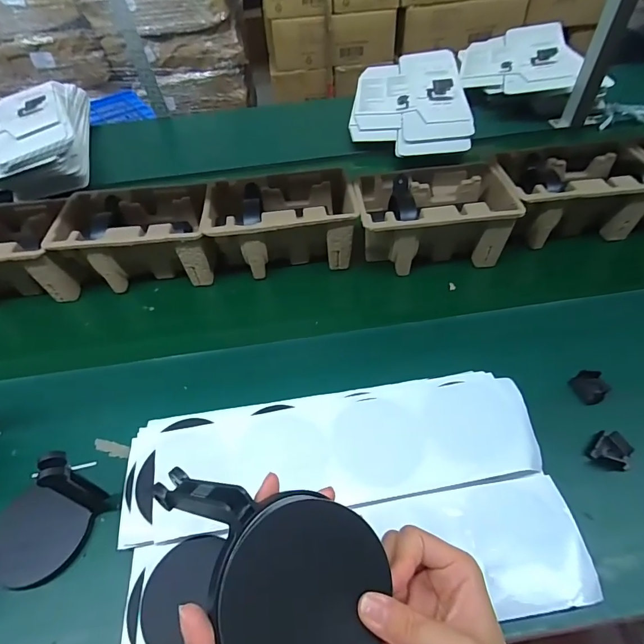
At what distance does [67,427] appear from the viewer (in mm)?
465

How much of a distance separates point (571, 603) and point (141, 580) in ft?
1.22

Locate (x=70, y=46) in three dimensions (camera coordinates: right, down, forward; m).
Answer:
(-0.999, -1.093, 1.568)

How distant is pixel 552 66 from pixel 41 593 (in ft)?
4.56

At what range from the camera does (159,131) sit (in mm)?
1088

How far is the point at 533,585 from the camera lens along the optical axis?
1.136 ft

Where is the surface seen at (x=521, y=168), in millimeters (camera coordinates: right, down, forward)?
(324, -249, 640)

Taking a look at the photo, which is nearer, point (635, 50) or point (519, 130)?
point (519, 130)

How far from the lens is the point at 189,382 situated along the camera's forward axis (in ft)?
1.67

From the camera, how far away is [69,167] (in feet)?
2.72

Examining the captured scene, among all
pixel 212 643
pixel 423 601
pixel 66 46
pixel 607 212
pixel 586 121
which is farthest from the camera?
pixel 66 46

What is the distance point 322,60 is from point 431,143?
107.9 centimetres

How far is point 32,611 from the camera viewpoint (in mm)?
367

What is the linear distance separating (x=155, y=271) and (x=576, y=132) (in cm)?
100.1

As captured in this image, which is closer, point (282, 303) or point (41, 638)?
point (41, 638)

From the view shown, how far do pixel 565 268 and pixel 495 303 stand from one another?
0.14 metres

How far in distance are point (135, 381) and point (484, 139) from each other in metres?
1.02

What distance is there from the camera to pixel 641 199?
23.23 inches

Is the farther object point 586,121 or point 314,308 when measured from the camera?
point 586,121

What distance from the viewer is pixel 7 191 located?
823 millimetres

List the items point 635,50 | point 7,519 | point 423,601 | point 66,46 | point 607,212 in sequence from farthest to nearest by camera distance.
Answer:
point 66,46, point 635,50, point 607,212, point 7,519, point 423,601

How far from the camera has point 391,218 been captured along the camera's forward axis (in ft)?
1.81

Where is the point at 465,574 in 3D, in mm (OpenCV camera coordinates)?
(87, 154, 240)
